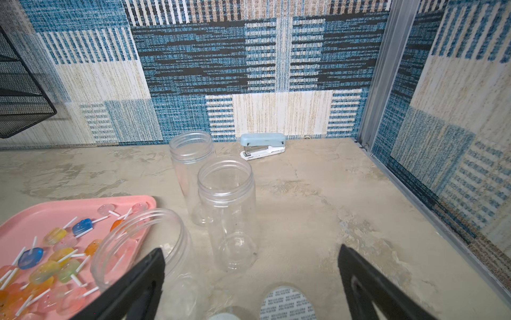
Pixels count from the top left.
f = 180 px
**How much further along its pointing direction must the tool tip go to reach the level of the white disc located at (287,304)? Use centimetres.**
3.5 centimetres

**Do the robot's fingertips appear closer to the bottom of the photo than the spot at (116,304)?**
no

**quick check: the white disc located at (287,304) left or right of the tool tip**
right

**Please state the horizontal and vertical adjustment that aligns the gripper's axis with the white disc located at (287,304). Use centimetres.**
3.3 centimetres right, 10.9 centimetres down

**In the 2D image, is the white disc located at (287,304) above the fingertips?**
no

